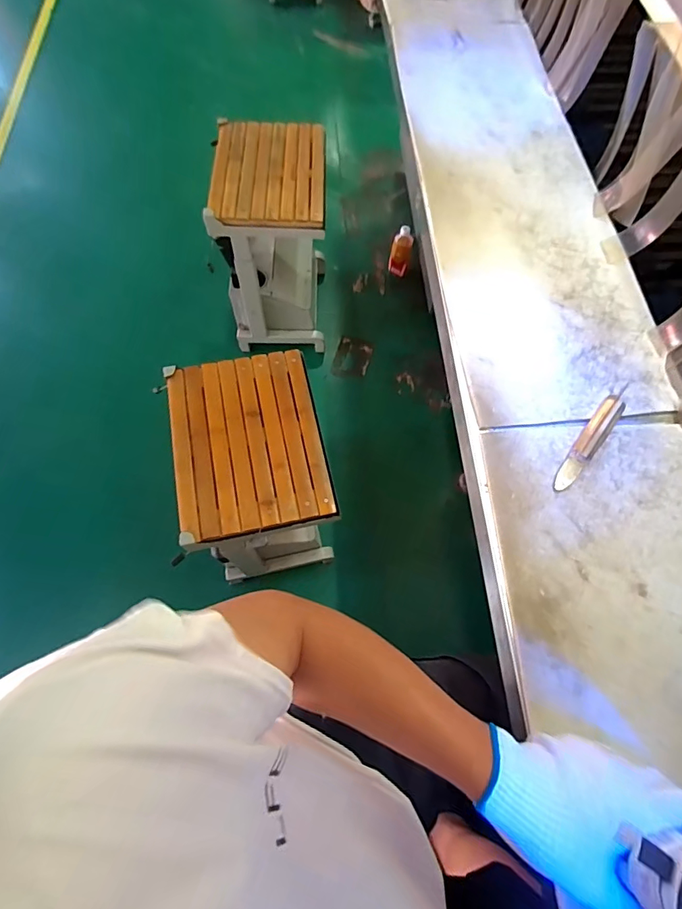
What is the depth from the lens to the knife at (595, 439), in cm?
59.1
